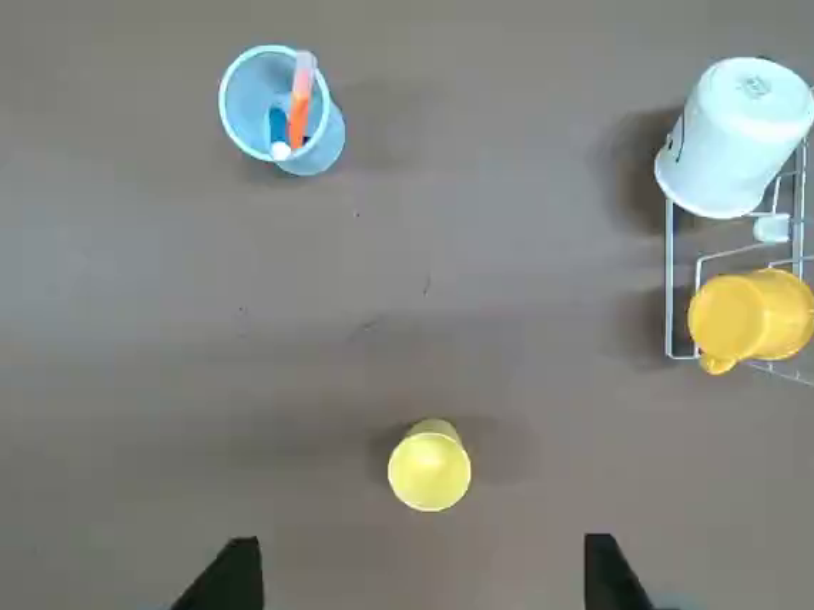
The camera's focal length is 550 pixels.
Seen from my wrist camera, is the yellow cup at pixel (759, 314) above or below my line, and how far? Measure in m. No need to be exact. 0.05 up
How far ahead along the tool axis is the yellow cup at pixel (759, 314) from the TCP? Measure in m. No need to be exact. 0.25
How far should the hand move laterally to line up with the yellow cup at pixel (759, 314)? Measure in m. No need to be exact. 0.23 to the right
